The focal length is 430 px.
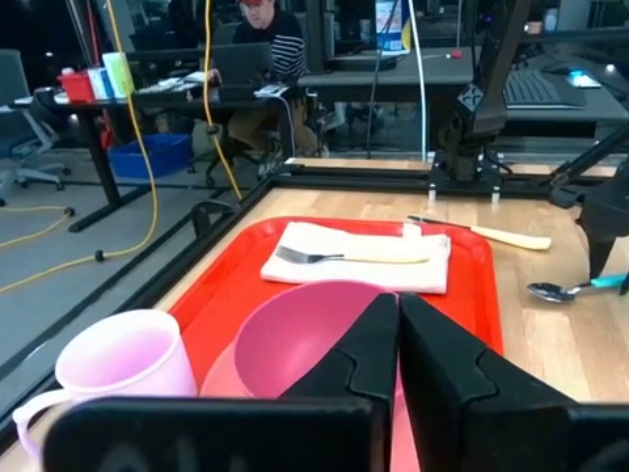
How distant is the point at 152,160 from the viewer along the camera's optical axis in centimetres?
347.3

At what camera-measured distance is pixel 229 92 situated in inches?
84.71

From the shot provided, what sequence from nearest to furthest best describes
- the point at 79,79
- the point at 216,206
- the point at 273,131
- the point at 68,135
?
the point at 216,206 → the point at 79,79 → the point at 273,131 → the point at 68,135

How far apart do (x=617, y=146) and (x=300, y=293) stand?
57.3 centimetres

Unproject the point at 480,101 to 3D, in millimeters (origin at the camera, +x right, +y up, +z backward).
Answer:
(254, 205, -631)

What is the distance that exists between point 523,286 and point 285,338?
11.87 inches

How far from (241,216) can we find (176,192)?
2862 mm

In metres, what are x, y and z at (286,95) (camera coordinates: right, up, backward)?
(-0.135, 0.695, -2.117)

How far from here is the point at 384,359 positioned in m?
0.069

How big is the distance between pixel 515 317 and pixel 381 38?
1154 millimetres

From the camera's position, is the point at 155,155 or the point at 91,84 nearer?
the point at 91,84

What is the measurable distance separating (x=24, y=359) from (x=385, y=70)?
1.827 metres

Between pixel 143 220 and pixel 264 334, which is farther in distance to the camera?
pixel 143 220

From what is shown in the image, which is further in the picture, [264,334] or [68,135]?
[68,135]

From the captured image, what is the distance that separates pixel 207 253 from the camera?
639mm

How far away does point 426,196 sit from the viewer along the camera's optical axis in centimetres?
75.4

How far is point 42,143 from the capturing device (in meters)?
3.643

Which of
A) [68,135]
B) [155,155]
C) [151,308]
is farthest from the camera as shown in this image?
[68,135]

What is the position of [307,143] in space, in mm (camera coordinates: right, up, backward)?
(-37, 536, -2486)

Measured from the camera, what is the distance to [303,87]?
45.22 inches

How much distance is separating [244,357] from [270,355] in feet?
0.107

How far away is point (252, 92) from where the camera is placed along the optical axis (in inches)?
83.17

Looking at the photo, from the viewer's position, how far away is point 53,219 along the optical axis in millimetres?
3151
